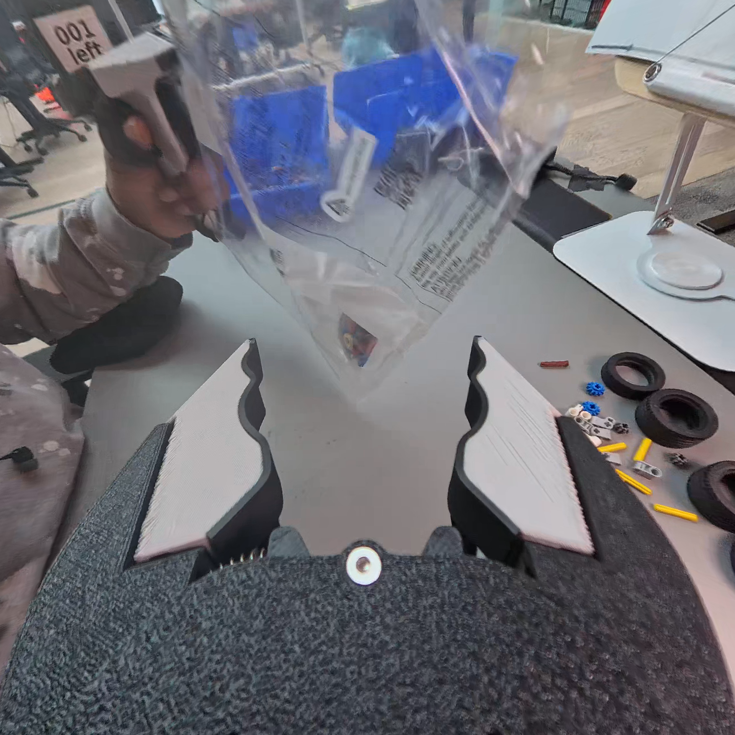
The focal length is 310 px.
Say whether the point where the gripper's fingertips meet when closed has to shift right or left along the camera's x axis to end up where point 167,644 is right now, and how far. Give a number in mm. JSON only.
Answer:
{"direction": "left", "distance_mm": 28}

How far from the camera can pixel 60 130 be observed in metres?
3.36

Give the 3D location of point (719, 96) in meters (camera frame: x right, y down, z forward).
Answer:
(0.256, -0.197, 0.224)

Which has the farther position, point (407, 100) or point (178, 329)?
point (178, 329)

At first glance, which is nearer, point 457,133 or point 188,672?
point 188,672

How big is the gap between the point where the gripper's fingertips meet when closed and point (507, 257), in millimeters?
328

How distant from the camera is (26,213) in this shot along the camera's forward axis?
2368 mm

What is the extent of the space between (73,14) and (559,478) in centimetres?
39.0

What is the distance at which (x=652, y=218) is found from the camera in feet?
1.30

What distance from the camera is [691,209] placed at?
4.758 ft

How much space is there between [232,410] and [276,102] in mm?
111

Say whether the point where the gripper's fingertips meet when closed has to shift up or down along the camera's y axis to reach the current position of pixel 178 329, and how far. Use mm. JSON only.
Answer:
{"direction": "up", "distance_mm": 34}

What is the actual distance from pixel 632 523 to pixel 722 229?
2048 millimetres

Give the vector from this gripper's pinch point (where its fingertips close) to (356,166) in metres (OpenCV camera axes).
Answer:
(-0.004, -0.063, -0.034)

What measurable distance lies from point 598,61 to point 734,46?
4091 mm

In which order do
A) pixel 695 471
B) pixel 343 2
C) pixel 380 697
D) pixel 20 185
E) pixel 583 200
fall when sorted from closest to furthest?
pixel 380 697
pixel 343 2
pixel 695 471
pixel 583 200
pixel 20 185

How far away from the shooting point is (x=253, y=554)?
0.235ft

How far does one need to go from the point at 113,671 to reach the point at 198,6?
0.651ft

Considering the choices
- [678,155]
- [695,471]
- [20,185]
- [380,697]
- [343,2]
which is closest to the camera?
[380,697]

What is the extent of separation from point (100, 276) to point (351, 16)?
0.37 m

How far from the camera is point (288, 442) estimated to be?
0.28 meters

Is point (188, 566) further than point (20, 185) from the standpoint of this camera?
No

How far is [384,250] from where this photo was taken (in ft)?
0.45

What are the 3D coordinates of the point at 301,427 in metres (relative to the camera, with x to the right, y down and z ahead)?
(-0.063, 0.057, 0.293)

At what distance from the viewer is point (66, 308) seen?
13.79 inches

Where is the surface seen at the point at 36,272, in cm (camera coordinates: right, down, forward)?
(-34.8, -10.0, 32.4)

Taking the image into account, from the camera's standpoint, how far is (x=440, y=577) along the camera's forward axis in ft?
0.17
